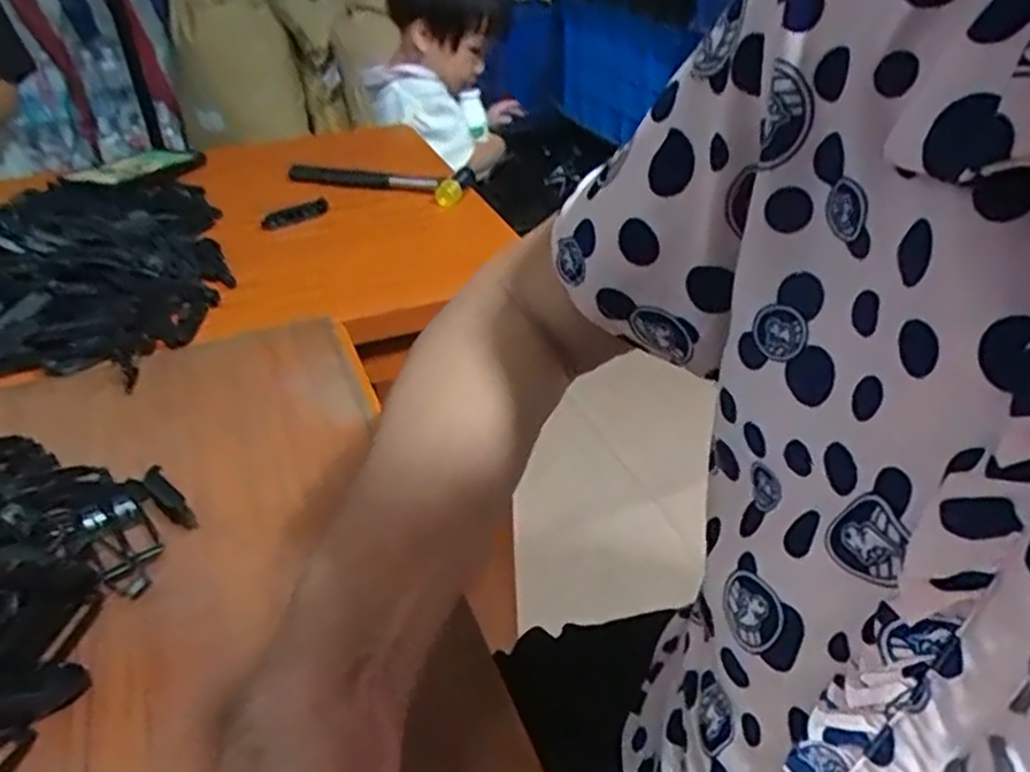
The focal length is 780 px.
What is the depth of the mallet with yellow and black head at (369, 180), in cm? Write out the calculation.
Edges: (289, 179), (473, 184)
True span ~ 21.4 cm
Span in pixels = sqrt((473 - 289)**2 + (184 - 179)**2) = 184 px
Distance from the camera = focal length * true span / span in pixels = 780 * 21.4 / 184 = 90.7 cm
